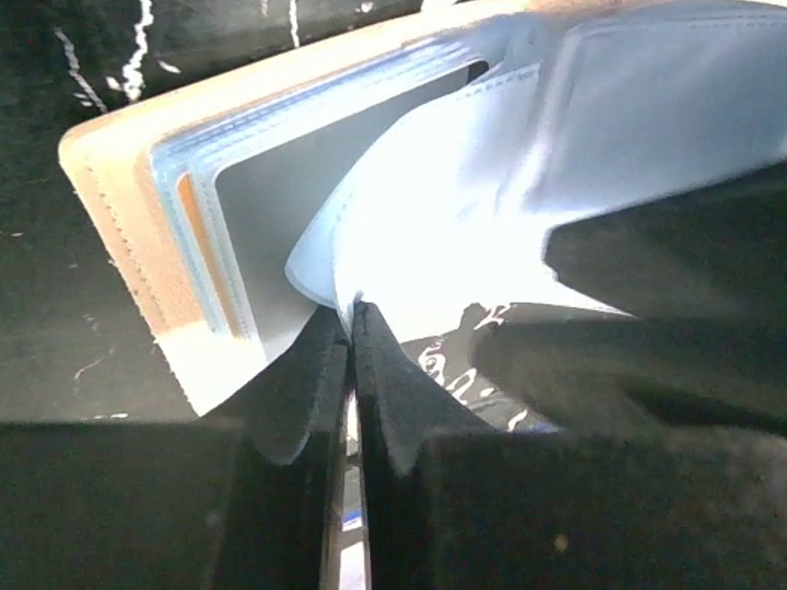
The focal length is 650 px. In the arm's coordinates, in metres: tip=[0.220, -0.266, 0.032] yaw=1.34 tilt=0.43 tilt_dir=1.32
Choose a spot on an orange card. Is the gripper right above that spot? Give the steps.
Orange card: pixel (203, 246)
Going straight down, the gripper lands at: (325, 266)
Offset right in the picture ≈ -0.027 m
Offset up in the picture ≈ 0.030 m
Picture right, in the arm's axes = (cos(yaw), sin(yaw)) = (cos(1.34), sin(1.34)) = (0.229, 0.973)
Picture up, in the arm's axes = (-sin(yaw), cos(yaw)) = (-0.973, 0.229)
Move = offset right × picture right + offset up × picture up = -0.027 × (0.229, 0.973) + 0.030 × (-0.973, 0.229) = (-0.035, -0.019) m
Goal = tip + move = (0.220, -0.266) + (-0.035, -0.019) = (0.185, -0.285) m
Distance to move = √((-0.035)² + (-0.019)²) = 0.040 m
Lined up (within 0.02 m)? 0.040 ≥ 0.02, so no
